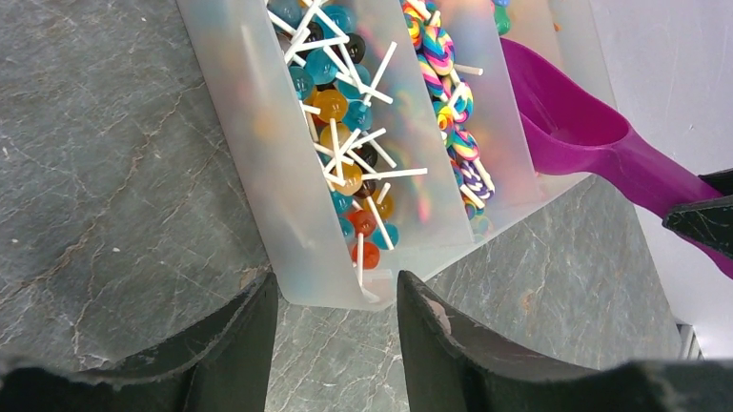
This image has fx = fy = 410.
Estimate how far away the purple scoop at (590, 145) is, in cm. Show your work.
Physical size ≈ 4.2 cm
Edge pixels: (571, 172), (616, 111)
Size in pixels = √((616 − 571)² + (172 − 111)²) = 76 px
Depth = focal length × physical size / size in pixels = 410 × 4.2 / 76 = 22.7 cm
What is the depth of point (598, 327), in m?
0.38
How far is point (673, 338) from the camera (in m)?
0.50
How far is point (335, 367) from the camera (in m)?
0.20
